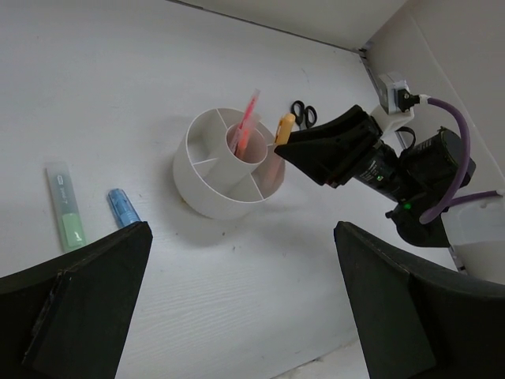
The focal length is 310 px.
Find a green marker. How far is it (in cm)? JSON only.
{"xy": [72, 238], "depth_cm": 35.1}
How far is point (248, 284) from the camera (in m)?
0.448
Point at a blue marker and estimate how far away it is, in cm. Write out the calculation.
Pixel: (125, 215)
Edge pixels: (113, 211), (130, 202)
Apparent size = √((130 − 113)² + (211 − 202)²) = 19 px
True size ≈ 2.4 cm
Depth = focal length × true size / apparent size = 310 × 2.4 / 19 = 39.2 cm
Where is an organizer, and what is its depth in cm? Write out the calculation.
Pixel: (215, 179)
Edge pixels: (182, 141), (274, 192)
Apparent size = √((274 − 182)² + (192 − 141)²) = 105 px
True size ≈ 14.0 cm
Depth = focal length × true size / apparent size = 310 × 14.0 / 105 = 41.3 cm
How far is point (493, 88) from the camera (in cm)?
69.5
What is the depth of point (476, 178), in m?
0.734
